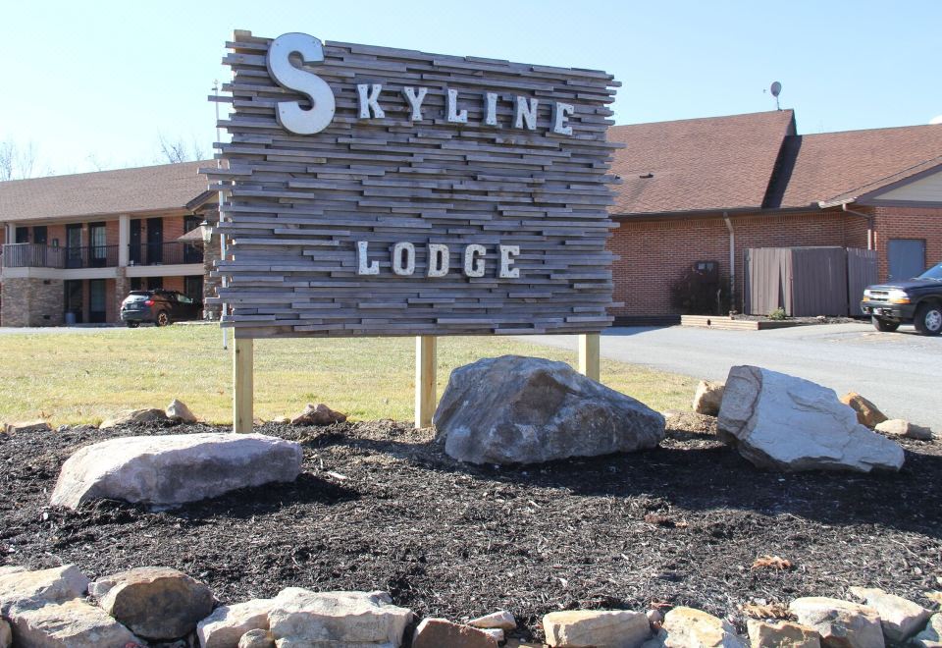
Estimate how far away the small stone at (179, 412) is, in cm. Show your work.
Edge pixels: (172, 399), (195, 422)
Real size: about 27.9 cm
Apparent size = sqrt((195 - 172)^2 + (422 - 399)^2) = 33 px
Focal length: about 830 px
Depth = focal length * real size / apparent size = 830 * 27.9 / 33 = 701.7 cm
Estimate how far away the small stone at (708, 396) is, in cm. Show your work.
Edge pixels: (712, 381), (704, 415)
Real size: about 30.3 cm
Apparent size = sqrt((712 - 704)^2 + (415 - 381)^2) = 35 px
Depth = focal length * real size / apparent size = 830 * 30.3 / 35 = 718.5 cm
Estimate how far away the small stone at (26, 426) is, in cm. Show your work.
Edge pixels: (0, 429), (51, 426)
Real size: about 42.3 cm
Apparent size = sqrt((51 - 0)^2 + (429 - 426)^2) = 51 px
Depth = focal length * real size / apparent size = 830 * 42.3 / 51 = 688.4 cm
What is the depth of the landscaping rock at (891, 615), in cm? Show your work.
Edge pixels: (849, 589), (921, 628)
Real size: about 31.8 cm
Apparent size = sqrt((921 - 849)^2 + (628 - 589)^2) = 82 px
Depth = focal length * real size / apparent size = 830 * 31.8 / 82 = 321.9 cm
